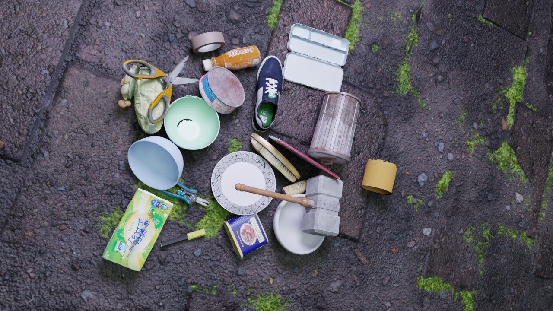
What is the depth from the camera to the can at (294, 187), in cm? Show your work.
Opposite edges: (283, 192), (306, 184)
Real span across the line of sight: about 7.5 cm
Span in the image = sqrt((306 - 283)^2 + (192 - 184)^2) = 24 px
Focal length: about 400 px
Distance from the camera = focal length * real span / span in the image = 400 * 7.5 / 24 = 125.0 cm
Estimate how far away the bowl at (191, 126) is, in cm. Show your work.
Opposite edges: (163, 122), (220, 122)
Real span across the line of sight: about 15.6 cm
Span in the image = 220 - 163 = 57 px
Distance from the camera = focal length * real span / span in the image = 400 * 15.6 / 57 = 109.5 cm
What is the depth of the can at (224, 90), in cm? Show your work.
Opposite edges: (208, 70), (239, 106)
Real span across the line of sight: about 13.4 cm
Span in the image = sqrt((239 - 208)^2 + (106 - 70)^2) = 48 px
Distance from the camera = focal length * real span / span in the image = 400 * 13.4 / 48 = 111.7 cm
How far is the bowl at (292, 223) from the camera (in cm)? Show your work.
Opposite edges: (279, 203), (312, 252)
Real span across the line of sight: about 17.6 cm
Span in the image = sqrt((312 - 279)^2 + (252 - 203)^2) = 59 px
Distance from the camera = focal length * real span / span in the image = 400 * 17.6 / 59 = 119.3 cm
